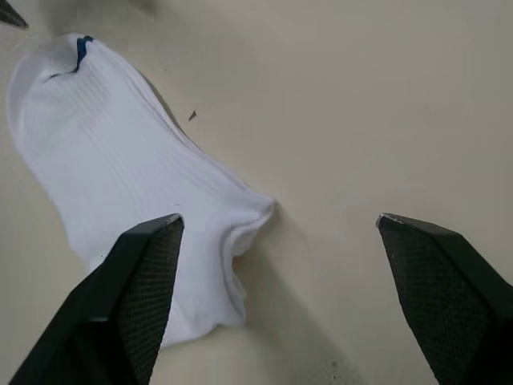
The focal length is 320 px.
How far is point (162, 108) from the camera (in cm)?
19.4
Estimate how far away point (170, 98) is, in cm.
19.9
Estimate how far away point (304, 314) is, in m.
0.138
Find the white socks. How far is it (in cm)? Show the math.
Location: (136, 184)
Opposite edges: (72, 251), (187, 136)
Size in pixels = sqrt((187 - 72)^2 + (251 - 136)^2) = 163 px
Actual size: about 9.0 cm
Distance from the camera = focal length * actual size / size in pixels = 320 * 9.0 / 163 = 17.7 cm
